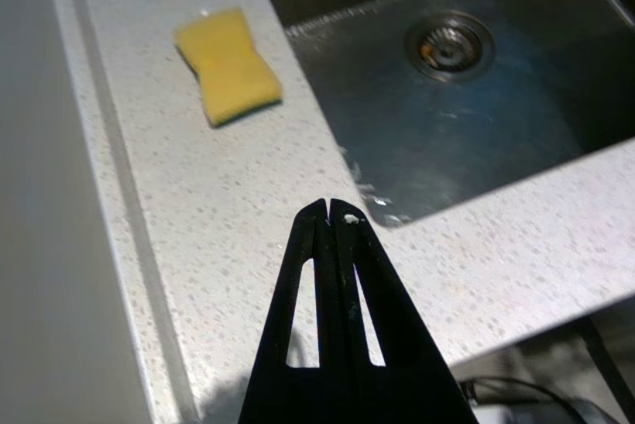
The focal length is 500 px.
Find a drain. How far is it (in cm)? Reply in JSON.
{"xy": [447, 38], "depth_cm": 69.2}
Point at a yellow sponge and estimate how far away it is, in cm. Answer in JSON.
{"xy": [238, 81], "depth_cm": 38.9}
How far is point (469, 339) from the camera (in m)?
0.321
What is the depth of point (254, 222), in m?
0.361
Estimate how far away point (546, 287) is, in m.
0.330
